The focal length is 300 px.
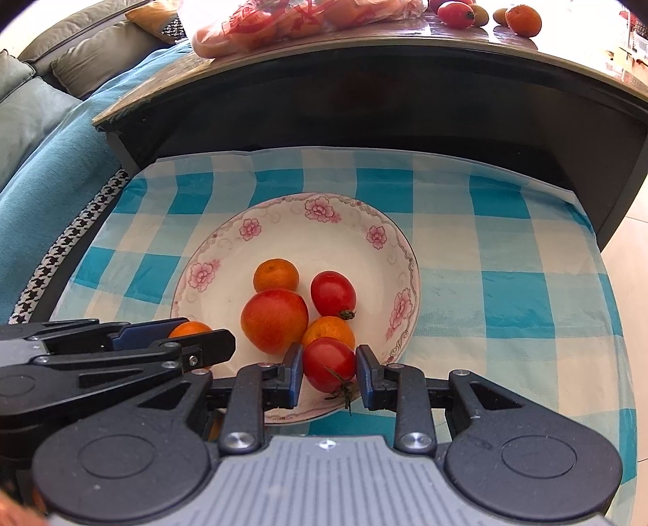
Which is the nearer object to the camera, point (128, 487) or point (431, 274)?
point (128, 487)

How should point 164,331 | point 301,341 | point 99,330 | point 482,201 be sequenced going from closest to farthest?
point 99,330 < point 164,331 < point 301,341 < point 482,201

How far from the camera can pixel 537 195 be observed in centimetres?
22.9

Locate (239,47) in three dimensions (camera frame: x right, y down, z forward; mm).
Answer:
(-79, -210, 201)

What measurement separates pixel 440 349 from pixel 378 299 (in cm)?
5.6

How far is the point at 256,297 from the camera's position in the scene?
191mm

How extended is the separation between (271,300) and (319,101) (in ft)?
0.60

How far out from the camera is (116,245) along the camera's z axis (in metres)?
0.31

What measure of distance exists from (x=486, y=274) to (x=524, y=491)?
201 millimetres

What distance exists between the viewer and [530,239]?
21.4cm

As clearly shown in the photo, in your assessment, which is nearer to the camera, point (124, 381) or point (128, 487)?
point (128, 487)

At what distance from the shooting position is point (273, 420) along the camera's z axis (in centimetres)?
15.5

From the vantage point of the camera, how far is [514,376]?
16.5 cm

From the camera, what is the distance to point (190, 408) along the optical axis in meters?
0.07

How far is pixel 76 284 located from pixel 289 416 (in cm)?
33.2

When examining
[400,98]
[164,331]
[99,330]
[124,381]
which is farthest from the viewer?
[400,98]

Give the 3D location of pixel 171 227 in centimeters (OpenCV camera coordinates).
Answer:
(-18.1, -6.3, 31.1)

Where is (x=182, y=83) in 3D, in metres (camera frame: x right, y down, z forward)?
(-0.135, -0.184, 0.209)

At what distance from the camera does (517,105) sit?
0.19 metres

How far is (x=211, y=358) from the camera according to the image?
0.15 m

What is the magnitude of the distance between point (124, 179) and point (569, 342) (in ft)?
1.86

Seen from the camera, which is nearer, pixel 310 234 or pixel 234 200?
pixel 310 234

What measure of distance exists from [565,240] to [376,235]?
177mm
